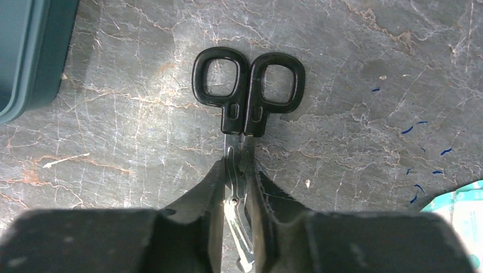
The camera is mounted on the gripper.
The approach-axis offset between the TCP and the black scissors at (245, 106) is 2 centimetres.
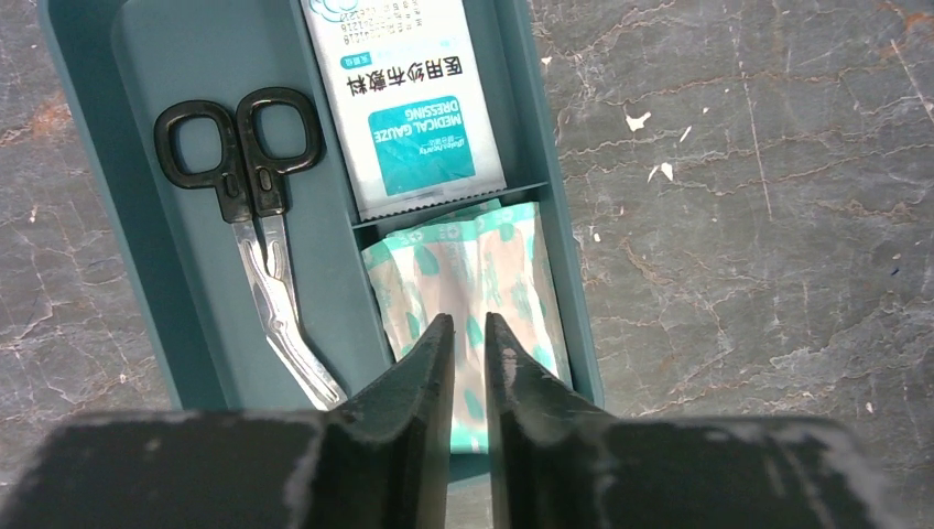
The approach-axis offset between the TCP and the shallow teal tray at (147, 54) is 10 centimetres.
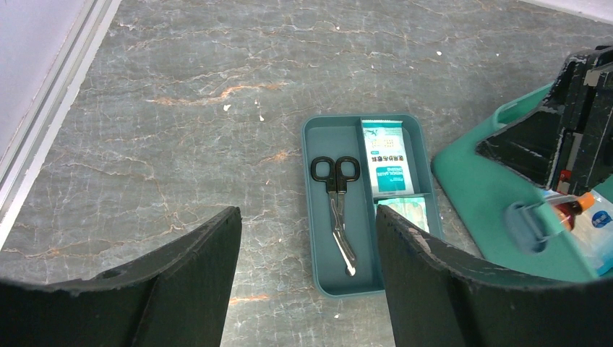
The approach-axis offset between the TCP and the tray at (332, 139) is 22 centimetres.
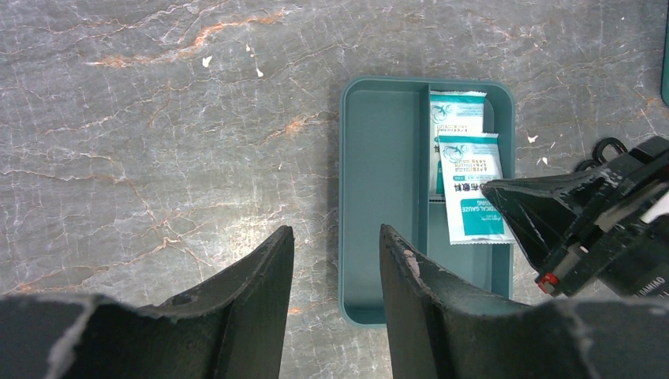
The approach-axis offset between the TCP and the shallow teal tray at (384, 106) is 18 centimetres.
